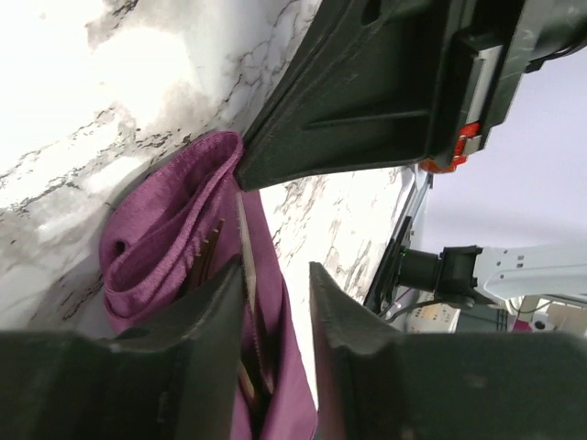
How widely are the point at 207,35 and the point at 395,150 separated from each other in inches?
3.50

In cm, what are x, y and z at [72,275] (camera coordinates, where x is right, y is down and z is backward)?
(-6.6, 1.5, -10.5)

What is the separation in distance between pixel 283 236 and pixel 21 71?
0.157 metres

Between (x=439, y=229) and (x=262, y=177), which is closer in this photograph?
(x=262, y=177)

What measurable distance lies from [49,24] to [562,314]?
1.107 meters

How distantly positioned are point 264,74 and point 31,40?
0.345 feet

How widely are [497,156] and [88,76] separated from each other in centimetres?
76.8

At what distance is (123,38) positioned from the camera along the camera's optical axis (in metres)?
0.106

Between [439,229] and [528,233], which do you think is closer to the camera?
[528,233]

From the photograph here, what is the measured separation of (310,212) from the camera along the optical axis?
254 mm

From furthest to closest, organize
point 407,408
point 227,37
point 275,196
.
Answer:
point 275,196
point 227,37
point 407,408

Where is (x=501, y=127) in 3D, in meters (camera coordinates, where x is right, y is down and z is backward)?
(0.389, -0.183, -0.675)

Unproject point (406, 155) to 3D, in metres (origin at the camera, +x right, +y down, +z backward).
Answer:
(0.047, -0.029, -0.153)

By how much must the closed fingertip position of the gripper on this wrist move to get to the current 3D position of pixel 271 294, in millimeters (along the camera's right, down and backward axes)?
(-6, 18, -38)

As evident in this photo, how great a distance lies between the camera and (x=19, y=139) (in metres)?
0.087

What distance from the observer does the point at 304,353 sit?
0.292 metres

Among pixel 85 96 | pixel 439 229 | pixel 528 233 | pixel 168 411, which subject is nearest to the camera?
pixel 168 411

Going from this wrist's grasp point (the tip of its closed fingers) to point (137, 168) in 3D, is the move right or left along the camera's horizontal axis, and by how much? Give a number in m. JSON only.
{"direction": "left", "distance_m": 0.046}

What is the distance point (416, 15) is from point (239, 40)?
7.5 cm

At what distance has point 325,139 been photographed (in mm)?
147

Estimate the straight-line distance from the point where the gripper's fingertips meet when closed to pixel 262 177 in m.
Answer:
0.039

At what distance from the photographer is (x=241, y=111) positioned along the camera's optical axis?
164mm

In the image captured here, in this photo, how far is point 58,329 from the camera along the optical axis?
0.340ft

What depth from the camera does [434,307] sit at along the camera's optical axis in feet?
2.810

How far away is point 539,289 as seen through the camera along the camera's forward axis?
1.381ft

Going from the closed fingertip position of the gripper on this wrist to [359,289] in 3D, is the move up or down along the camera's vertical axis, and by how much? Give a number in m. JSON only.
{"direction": "down", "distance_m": 0.058}

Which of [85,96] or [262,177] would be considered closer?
[85,96]
